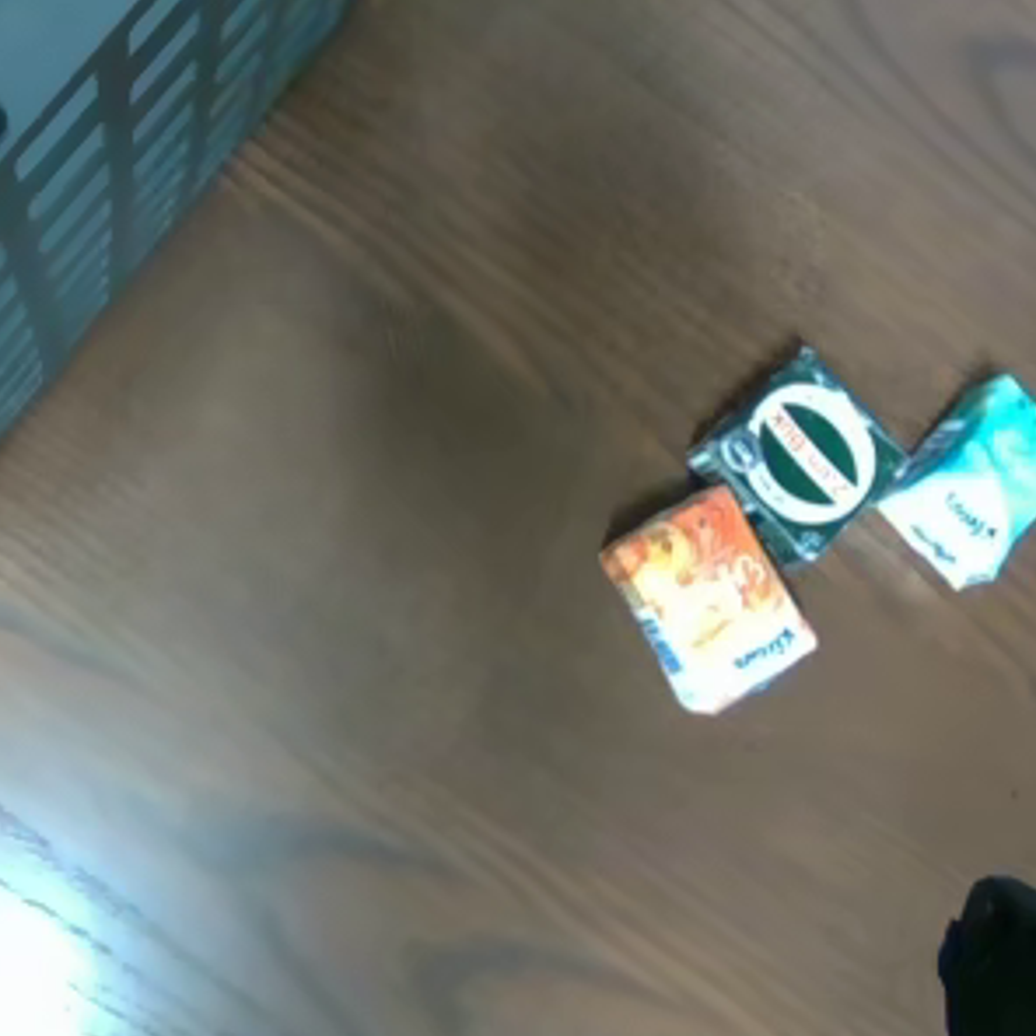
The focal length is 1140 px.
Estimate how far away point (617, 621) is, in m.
0.46
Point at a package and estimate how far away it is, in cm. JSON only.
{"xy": [694, 572], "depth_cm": 42.8}
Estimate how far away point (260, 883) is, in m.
0.42
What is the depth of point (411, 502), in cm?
44.7
